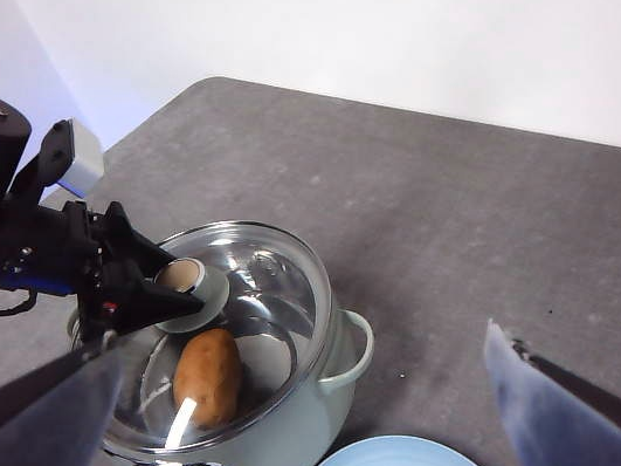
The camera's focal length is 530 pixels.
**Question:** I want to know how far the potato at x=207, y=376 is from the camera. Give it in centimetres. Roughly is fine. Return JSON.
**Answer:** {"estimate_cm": 46}

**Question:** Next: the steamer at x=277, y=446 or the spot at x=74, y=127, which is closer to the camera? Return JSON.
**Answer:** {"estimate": "spot at x=74, y=127"}

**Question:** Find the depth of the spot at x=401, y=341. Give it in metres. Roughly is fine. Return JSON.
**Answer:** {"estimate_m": 0.56}

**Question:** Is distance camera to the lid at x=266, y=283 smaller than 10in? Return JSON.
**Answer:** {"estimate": false}

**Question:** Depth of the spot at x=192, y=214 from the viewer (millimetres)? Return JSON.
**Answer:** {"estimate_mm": 790}

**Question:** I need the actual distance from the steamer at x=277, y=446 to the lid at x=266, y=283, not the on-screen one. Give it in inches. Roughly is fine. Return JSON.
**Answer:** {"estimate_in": 7}

